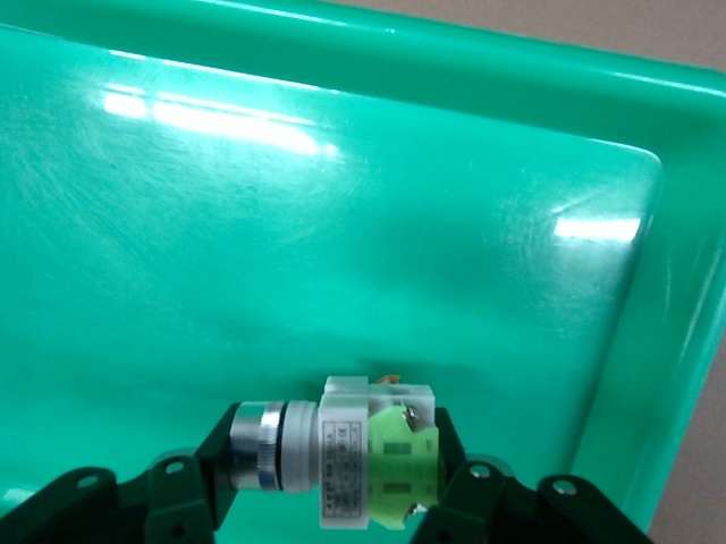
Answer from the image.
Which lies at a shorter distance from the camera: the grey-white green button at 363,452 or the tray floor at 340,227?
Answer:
the grey-white green button
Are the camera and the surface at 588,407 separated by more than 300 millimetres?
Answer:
no
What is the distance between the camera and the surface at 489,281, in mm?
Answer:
170 millimetres
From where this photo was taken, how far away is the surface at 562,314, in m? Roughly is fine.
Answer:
0.17 metres
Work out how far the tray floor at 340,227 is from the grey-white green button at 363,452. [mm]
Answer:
83 millimetres
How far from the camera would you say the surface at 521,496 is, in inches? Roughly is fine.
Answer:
4 inches
